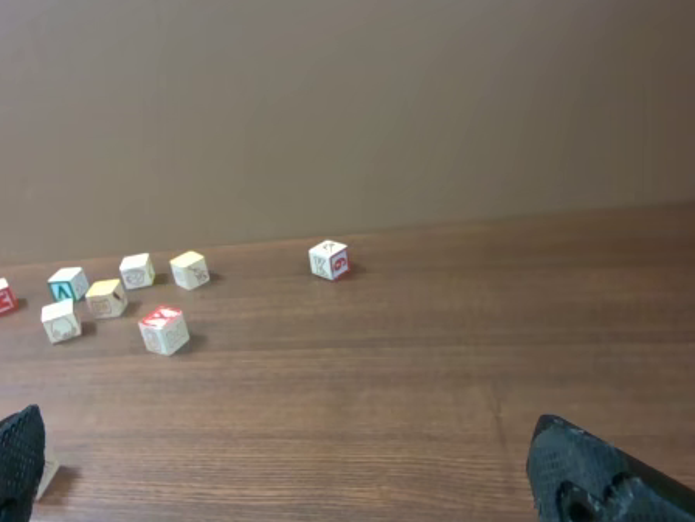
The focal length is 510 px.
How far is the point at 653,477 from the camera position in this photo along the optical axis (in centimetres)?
7.5

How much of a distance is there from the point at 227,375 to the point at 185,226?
0.961 ft

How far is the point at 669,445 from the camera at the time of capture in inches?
12.48

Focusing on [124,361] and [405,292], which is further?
[405,292]

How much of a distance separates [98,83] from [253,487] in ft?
1.604

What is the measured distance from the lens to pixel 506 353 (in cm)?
40.3

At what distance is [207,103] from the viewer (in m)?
0.568

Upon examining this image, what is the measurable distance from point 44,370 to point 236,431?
0.714ft

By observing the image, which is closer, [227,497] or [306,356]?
[227,497]

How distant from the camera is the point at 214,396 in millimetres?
385

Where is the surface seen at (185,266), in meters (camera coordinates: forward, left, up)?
(0.533, 0.177, -0.006)

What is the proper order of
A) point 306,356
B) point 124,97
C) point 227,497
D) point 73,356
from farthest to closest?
point 124,97 > point 73,356 > point 306,356 > point 227,497

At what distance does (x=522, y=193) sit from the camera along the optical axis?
0.612 meters

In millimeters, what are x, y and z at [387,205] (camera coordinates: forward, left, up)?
(622, -46, 67)

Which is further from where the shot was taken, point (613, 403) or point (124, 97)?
point (124, 97)

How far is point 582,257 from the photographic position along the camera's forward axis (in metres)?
0.520

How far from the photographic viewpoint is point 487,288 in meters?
0.488

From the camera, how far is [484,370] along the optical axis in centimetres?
38.7

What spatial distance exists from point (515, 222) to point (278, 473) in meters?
0.413

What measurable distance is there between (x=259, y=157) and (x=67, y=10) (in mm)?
269

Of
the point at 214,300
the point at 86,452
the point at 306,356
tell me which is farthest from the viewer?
the point at 214,300

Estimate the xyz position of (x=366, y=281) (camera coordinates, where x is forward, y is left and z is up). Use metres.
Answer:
(0.523, -0.018, -0.021)

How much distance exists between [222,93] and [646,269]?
18.29 inches
